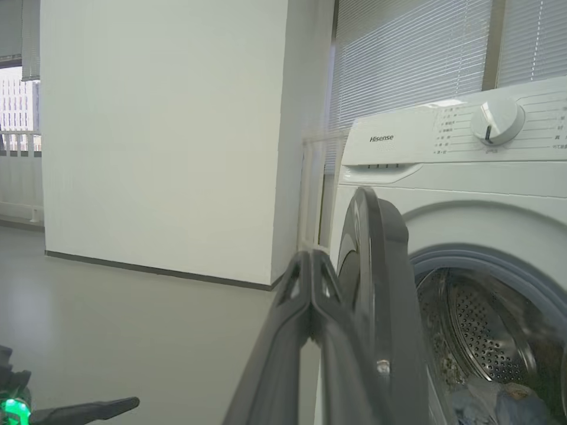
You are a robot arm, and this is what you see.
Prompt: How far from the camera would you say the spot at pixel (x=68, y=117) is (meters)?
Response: about 1.722 meters

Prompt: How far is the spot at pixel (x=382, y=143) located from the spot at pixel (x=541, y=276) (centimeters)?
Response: about 27.1 centimeters

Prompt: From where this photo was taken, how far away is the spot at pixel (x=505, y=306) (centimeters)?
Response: about 32.1 centimeters

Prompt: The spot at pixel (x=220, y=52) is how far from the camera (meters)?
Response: about 1.443 meters

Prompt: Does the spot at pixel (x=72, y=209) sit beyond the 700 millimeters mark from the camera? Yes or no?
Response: yes

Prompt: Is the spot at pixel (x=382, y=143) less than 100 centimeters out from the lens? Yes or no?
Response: yes

